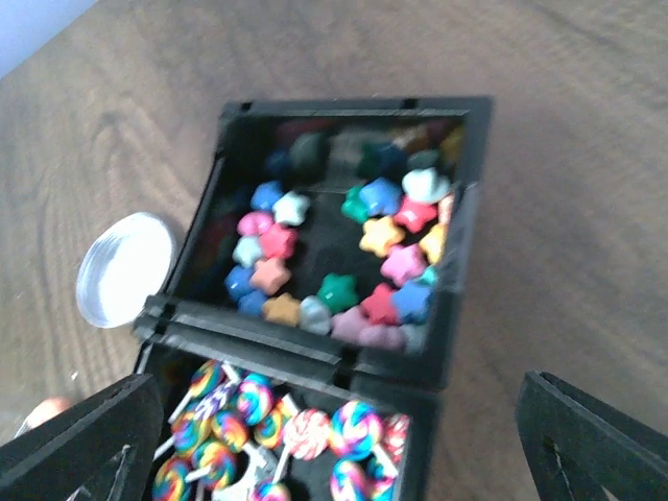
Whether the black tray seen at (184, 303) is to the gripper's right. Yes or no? no
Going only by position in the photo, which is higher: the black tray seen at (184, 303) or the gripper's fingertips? the black tray seen at (184, 303)
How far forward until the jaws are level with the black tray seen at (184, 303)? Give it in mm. 84 mm
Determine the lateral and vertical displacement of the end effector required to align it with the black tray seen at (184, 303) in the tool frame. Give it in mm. left: 70 mm, down: 28 mm
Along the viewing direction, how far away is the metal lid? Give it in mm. 314 mm
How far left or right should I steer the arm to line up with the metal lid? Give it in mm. left: 162 mm
